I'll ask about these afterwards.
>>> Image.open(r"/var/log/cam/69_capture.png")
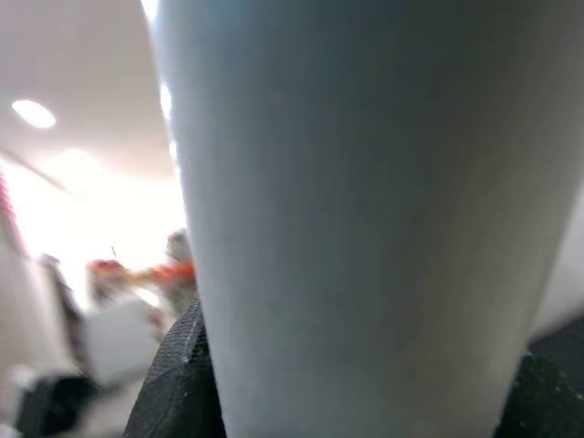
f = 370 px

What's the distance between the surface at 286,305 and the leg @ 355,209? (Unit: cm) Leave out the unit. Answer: 1.7
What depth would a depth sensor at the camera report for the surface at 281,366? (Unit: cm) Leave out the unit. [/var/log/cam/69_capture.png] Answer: 5.6
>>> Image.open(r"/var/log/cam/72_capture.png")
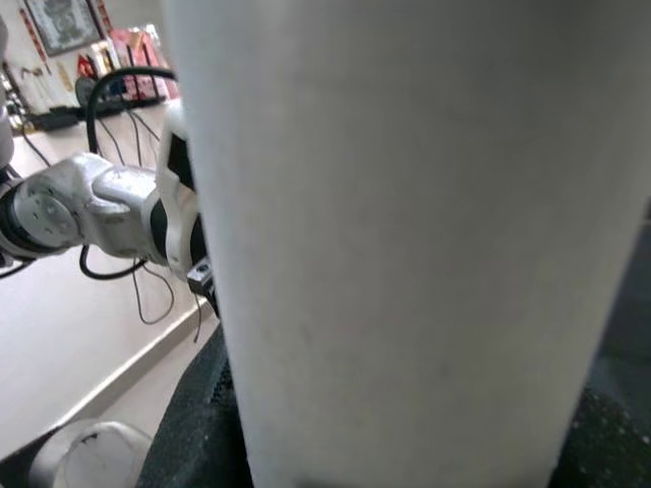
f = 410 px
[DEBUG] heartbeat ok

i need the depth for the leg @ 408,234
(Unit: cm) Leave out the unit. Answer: 4.5
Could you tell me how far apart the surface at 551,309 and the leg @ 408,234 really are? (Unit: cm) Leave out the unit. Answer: 2.1
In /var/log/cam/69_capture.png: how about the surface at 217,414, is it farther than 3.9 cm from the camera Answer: Yes
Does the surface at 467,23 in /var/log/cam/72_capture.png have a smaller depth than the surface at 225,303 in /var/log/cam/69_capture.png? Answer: Yes
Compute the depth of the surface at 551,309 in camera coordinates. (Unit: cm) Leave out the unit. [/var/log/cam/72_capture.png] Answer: 5.0
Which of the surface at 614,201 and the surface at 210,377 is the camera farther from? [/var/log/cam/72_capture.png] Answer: surface at 210,377
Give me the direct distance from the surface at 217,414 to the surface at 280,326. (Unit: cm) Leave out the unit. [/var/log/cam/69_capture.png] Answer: 2.2
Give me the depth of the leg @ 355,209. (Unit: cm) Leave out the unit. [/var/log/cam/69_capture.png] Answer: 4.3
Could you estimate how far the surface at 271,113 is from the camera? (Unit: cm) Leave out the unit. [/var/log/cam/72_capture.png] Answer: 4.4
